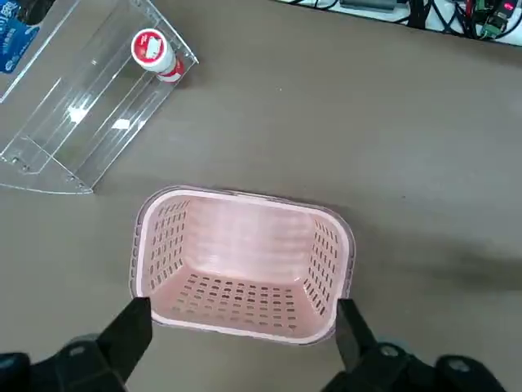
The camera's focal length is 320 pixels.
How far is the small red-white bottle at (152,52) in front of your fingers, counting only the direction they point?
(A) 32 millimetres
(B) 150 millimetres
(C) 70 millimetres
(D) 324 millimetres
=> (D) 324 millimetres
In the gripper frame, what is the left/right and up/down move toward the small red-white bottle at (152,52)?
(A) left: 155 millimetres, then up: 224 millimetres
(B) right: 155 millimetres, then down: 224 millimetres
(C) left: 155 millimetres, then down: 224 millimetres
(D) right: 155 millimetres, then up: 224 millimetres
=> (A) left: 155 millimetres, then up: 224 millimetres
